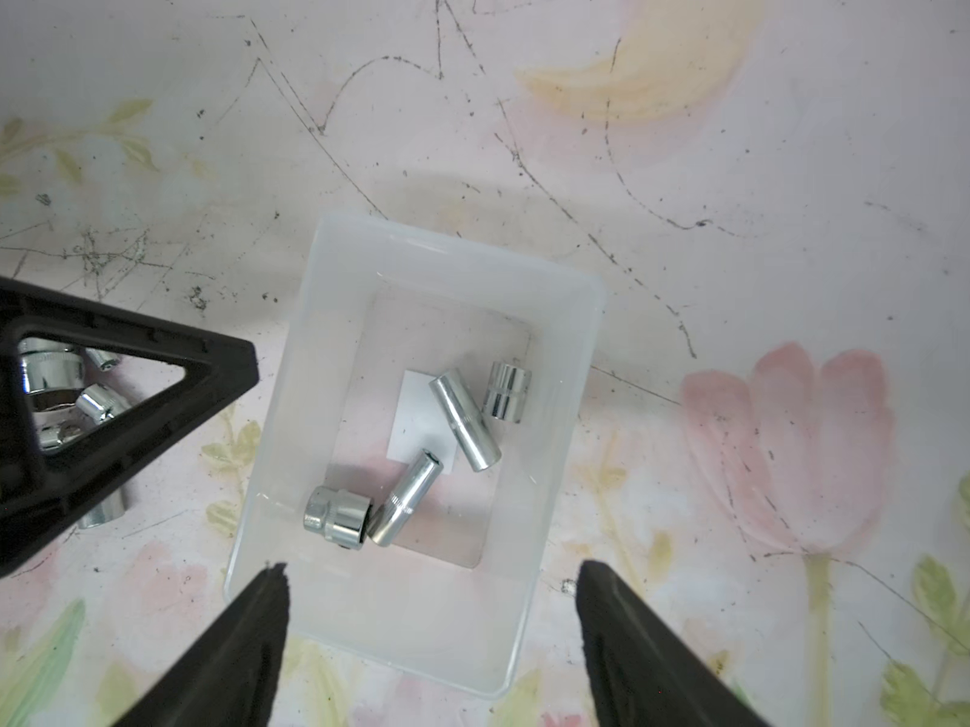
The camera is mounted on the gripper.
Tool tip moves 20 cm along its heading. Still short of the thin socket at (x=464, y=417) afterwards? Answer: no
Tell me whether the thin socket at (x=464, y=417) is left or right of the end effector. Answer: right
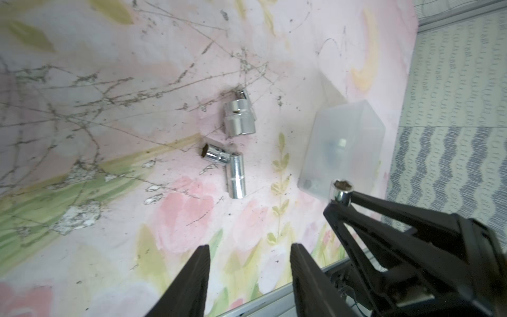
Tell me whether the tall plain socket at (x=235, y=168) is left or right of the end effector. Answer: left
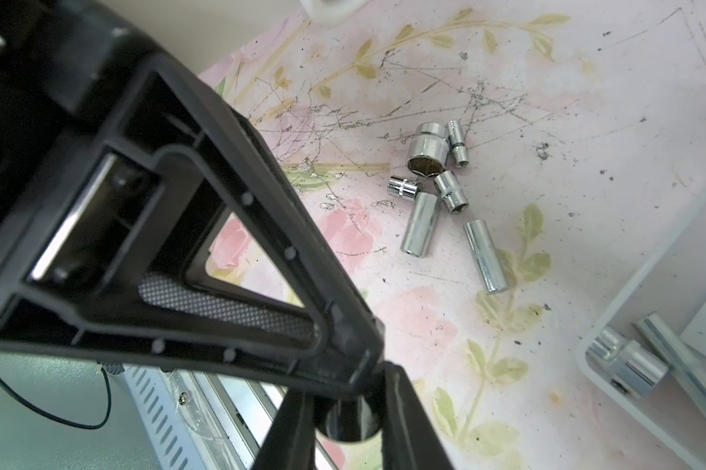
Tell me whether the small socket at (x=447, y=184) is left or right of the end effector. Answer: right
